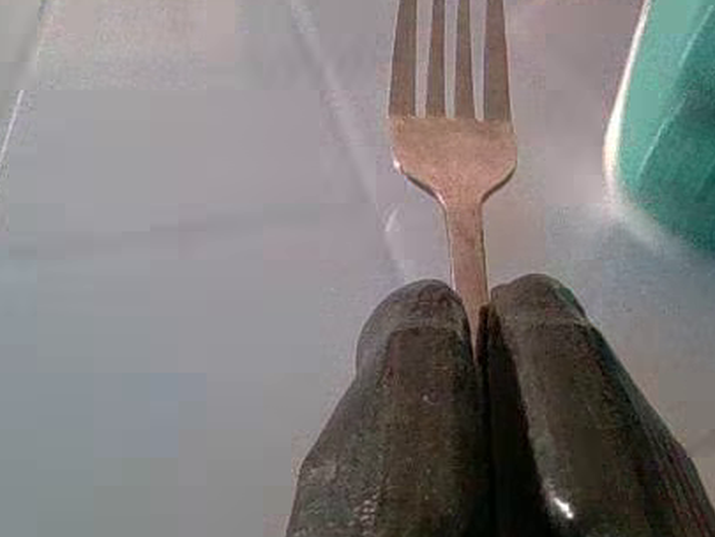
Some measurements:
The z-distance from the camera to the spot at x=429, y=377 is 6.8cm.
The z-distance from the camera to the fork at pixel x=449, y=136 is 12.8cm.
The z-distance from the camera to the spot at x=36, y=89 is 26.6cm.
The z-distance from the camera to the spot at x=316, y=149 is 24.7cm.
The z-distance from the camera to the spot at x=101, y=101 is 26.3cm.
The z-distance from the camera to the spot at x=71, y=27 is 31.9cm.
